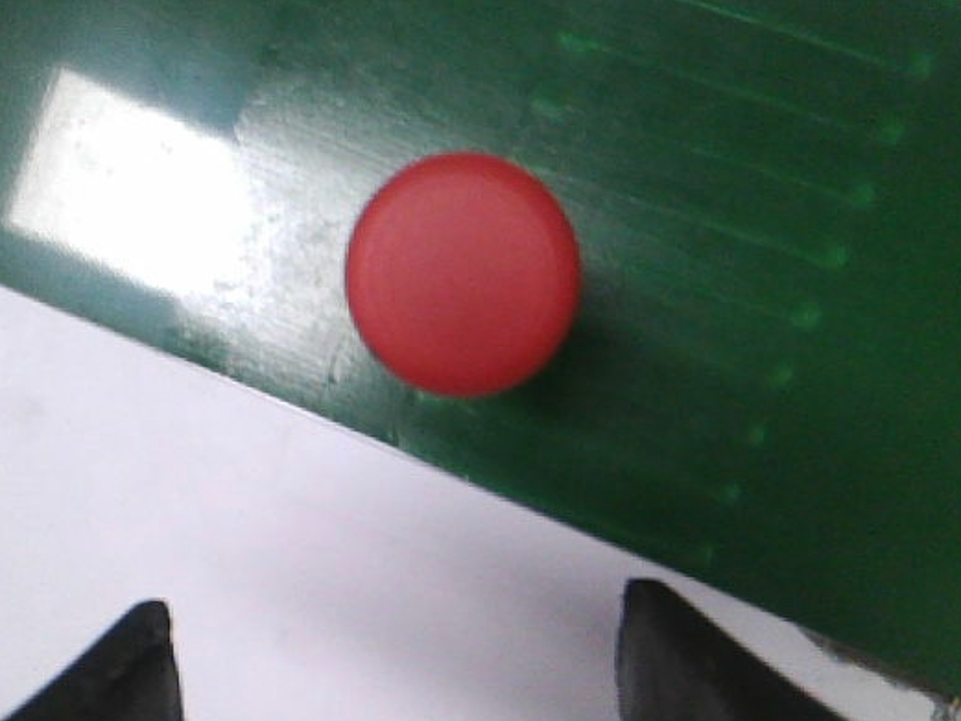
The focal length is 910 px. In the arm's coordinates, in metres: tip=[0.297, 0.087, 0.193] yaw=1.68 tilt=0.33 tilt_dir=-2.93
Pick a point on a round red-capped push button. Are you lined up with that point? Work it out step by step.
Round red-capped push button: pixel (462, 264)
Spot straight below the gripper: (426, 495)
Offset right in the image ≈ 0.007 m
Offset up in the image ≈ 0.048 m
Image right, in the arm's axes = (cos(yaw), sin(yaw)) = (cos(1.68), sin(1.68)) = (-0.109, 0.994)
Image up, in the arm's axes = (-sin(yaw), cos(yaw)) = (-0.994, -0.109)
Move = offset right * image right + offset up * image up = 0.007 * (-0.109, 0.994) + 0.048 * (-0.994, -0.109) = (-0.048, 0.002) m
Goal = tip + move = (0.297, 0.087) + (-0.048, 0.002) = (0.249, 0.089) m
Distance to move = sqrt((-0.048)^2 + 0.002^2) = 0.048 m
Lined up (within 0.02 m)? 0.048 >= 0.02, so no
